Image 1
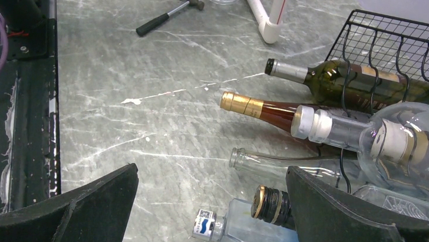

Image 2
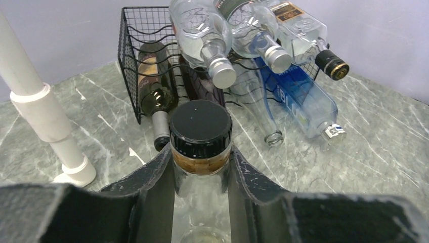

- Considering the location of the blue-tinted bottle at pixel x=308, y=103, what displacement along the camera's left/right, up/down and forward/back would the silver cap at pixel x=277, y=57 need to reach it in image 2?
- Right: 84 mm, then down: 59 mm, then forward: 90 mm
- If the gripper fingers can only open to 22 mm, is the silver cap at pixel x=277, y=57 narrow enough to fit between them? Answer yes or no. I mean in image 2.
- No
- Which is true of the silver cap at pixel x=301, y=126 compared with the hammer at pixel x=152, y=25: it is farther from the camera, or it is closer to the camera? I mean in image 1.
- Closer
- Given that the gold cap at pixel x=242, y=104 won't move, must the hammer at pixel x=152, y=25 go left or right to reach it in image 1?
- Right
